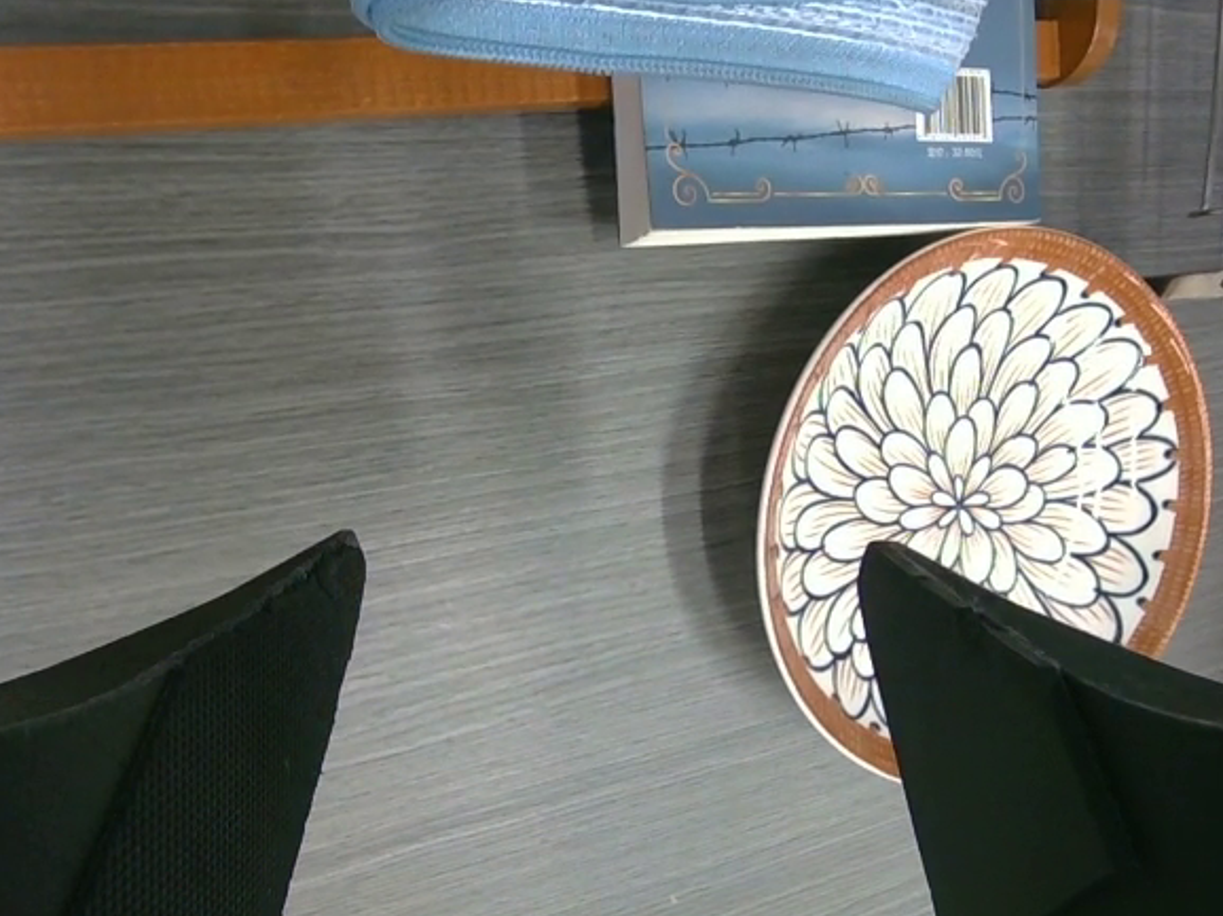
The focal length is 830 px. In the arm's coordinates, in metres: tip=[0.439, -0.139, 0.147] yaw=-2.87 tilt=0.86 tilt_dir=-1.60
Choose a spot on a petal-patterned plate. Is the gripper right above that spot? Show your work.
Petal-patterned plate: pixel (984, 481)
Spot straight below the gripper: (491, 483)
Offset right in the picture ≈ 0.193 m
Offset up in the picture ≈ -0.006 m
Picture right, in the arm's axes = (cos(yaw), sin(yaw)) = (cos(-2.87), sin(-2.87)) = (-0.963, -0.268)
Picture up, in the arm's axes = (-sin(yaw), cos(yaw)) = (0.268, -0.963)
Move = offset right * picture right + offset up * picture up = 0.193 * (-0.963, -0.268) + (-0.006) * (0.268, -0.963) = (-0.187, -0.046) m
Goal = tip + move = (0.439, -0.139) + (-0.187, -0.046) = (0.252, -0.185) m
Distance to move = sqrt((-0.187)^2 + (-0.046)^2) = 0.193 m
Lined up (within 0.02 m)? 0.193 >= 0.02, so no
